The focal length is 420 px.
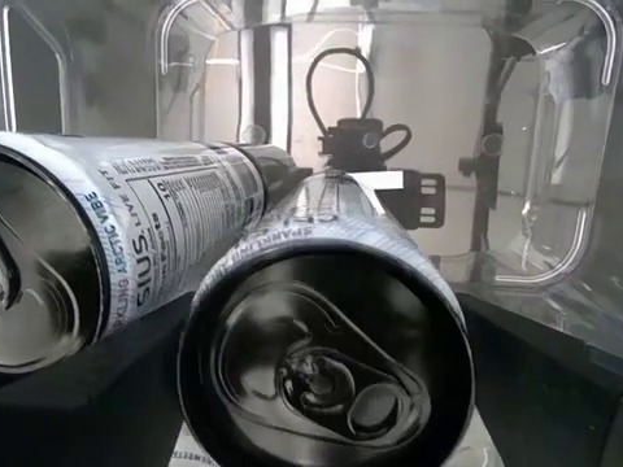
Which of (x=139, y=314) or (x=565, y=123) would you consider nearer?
(x=139, y=314)

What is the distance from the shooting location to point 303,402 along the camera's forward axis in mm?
77

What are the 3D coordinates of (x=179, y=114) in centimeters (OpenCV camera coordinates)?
(-7.3, -6.6, 23.0)

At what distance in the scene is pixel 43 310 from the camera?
0.269 feet

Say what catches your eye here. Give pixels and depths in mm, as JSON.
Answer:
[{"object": "dark soda can", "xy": [325, 350], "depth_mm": 75}]

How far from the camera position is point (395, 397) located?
75 millimetres

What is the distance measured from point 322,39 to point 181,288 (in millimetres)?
163

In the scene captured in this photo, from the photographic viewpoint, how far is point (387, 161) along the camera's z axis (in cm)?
22.4

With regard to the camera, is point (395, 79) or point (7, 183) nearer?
point (7, 183)

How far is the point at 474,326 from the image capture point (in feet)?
0.313

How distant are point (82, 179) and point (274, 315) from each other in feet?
0.150

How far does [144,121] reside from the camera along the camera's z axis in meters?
0.233

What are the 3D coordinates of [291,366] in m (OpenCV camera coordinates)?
(-0.004, 0.024, 0.076)

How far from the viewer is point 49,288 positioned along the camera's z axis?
0.081 metres

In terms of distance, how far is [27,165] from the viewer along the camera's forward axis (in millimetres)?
74

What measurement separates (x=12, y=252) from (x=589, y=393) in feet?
0.342

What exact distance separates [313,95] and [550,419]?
7.36 inches

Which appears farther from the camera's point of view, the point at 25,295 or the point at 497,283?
the point at 497,283
